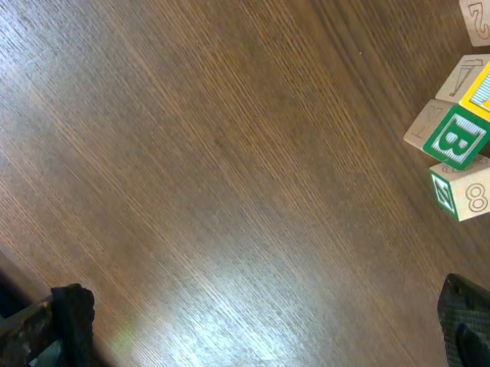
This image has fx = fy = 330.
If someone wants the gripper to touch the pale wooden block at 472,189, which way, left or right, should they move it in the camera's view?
Right.

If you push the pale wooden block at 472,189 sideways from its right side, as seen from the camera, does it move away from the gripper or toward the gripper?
Toward the gripper.

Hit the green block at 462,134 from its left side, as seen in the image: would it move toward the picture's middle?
No.

